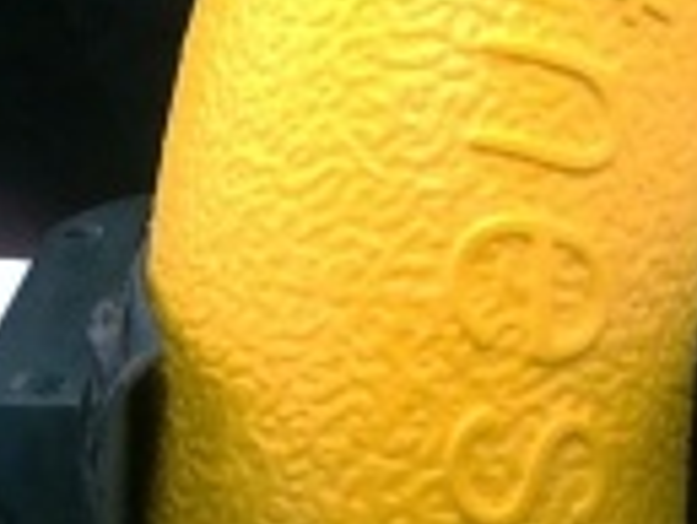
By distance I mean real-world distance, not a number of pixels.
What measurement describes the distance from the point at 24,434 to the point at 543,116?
38mm

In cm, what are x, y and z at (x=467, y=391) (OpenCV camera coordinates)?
(0.7, 0.8, 7.5)

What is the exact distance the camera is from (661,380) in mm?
81

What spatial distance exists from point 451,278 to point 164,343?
21 millimetres

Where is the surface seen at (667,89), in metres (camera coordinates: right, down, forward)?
(0.022, -0.012, 0.080)

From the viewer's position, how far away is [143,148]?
1331 mm

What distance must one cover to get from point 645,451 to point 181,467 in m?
0.032

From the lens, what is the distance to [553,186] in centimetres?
7.6

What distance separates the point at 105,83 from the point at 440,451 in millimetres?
1247

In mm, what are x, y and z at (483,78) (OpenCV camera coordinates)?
(9, -12, 75)

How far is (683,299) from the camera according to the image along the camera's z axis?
8.3cm

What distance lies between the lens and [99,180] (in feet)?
4.439

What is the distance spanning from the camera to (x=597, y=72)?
0.077 metres

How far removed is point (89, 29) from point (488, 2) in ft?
3.987

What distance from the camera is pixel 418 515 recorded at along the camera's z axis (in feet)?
0.247

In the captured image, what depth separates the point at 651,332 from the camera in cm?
8.0

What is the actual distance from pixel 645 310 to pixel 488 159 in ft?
0.050

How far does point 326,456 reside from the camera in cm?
7.6
